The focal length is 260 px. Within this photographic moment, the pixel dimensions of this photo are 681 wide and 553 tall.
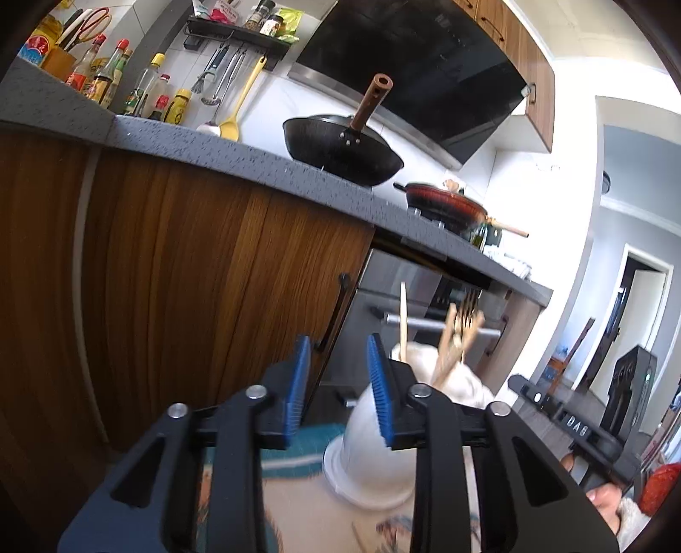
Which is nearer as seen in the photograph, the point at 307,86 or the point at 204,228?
the point at 204,228

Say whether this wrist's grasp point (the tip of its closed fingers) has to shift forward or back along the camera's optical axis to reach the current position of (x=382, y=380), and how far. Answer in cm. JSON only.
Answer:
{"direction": "back", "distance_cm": 4.3}

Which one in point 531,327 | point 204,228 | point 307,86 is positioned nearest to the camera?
point 204,228

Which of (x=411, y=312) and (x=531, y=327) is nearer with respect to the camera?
(x=411, y=312)

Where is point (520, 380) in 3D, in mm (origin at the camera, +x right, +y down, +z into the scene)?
(185, 102, 202)

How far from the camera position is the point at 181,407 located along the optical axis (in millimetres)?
64

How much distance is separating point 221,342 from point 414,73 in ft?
3.466

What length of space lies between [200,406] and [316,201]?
42.8 centimetres

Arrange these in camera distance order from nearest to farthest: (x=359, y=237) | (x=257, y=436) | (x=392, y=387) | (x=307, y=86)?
(x=257, y=436) < (x=392, y=387) < (x=359, y=237) < (x=307, y=86)

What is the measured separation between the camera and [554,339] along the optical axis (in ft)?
2.956

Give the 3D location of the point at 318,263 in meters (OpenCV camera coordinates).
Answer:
(-0.030, -0.025, 0.416)

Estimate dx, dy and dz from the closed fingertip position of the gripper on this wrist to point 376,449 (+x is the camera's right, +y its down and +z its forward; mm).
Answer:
(29, 92, 33)

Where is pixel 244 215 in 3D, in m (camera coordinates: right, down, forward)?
(-0.130, -0.089, 0.344)

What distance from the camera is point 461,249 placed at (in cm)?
50.7

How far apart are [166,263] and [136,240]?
5.8 centimetres

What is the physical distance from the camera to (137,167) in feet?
0.830

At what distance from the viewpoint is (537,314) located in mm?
945

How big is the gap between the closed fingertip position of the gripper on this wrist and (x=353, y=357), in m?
0.408

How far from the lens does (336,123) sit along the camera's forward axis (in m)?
0.514

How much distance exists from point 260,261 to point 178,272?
0.126m

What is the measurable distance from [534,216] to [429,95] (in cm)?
78.3

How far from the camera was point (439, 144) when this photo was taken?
0.999 meters

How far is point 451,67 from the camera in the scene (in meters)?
0.699

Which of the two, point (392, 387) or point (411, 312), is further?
point (411, 312)

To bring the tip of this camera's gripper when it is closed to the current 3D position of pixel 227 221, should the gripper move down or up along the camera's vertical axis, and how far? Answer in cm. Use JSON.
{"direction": "up", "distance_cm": 11.5}

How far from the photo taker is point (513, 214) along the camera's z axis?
3.734 ft

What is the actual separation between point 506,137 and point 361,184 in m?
1.099
